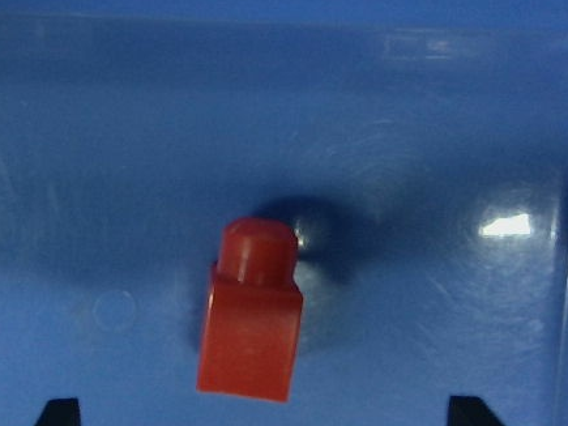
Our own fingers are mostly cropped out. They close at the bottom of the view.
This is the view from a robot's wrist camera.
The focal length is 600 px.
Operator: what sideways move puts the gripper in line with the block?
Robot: Left 0.3 centimeters.
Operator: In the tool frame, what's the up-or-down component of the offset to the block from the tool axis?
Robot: Up 1.5 centimeters.
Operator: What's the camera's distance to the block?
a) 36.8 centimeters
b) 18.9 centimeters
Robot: b) 18.9 centimeters
